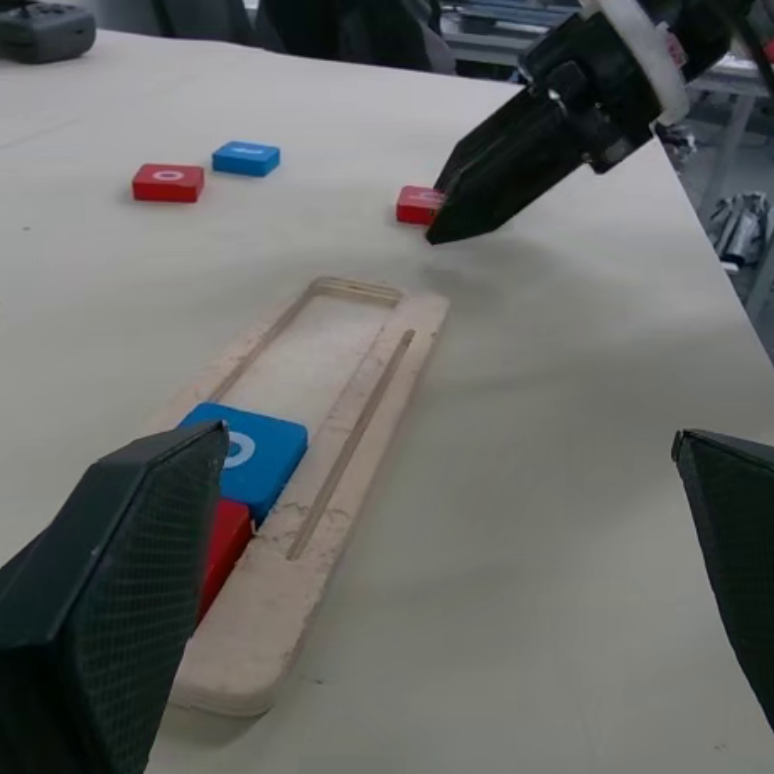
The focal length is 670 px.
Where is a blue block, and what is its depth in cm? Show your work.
Location: (235, 159)
Endpoints: (213, 154), (278, 163)
Apparent span = sqrt((278 - 213)**2 + (163 - 154)**2) = 66 px
Physical span ~ 3.4 cm
Distance from the camera = focal length * physical span / apparent span = 670 * 3.4 / 66 = 34.5 cm
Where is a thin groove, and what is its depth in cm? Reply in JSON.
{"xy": [375, 400], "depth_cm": 18.2}
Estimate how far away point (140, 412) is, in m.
0.184
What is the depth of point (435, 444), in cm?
18.4
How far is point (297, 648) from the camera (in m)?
0.116
